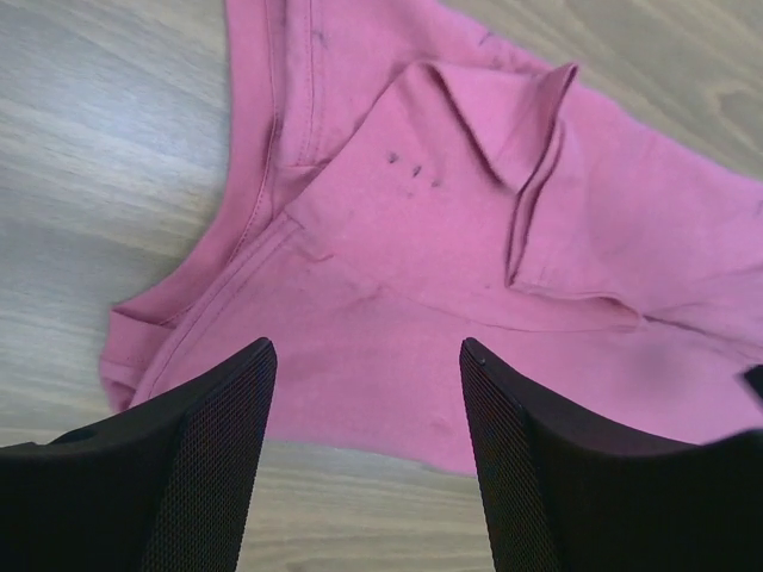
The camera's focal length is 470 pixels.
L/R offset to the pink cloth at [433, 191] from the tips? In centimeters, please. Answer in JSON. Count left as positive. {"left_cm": -3}
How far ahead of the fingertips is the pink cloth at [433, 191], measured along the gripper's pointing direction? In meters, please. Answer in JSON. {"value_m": 0.11}
